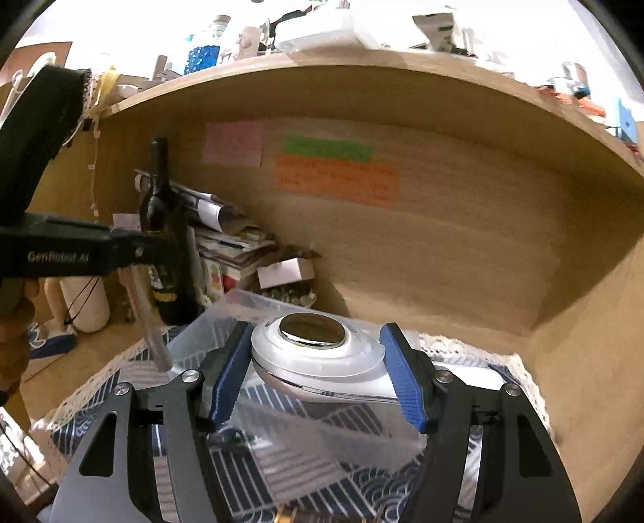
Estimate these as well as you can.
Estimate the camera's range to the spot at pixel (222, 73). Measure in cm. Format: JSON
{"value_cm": 15.4}
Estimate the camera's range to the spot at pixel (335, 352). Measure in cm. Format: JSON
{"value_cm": 9.8}
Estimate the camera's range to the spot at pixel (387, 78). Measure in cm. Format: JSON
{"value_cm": 13.8}
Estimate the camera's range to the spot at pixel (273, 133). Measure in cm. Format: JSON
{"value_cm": 37.3}
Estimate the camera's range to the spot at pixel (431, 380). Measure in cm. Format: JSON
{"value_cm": 7.2}
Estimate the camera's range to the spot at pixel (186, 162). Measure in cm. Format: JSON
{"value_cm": 45.1}
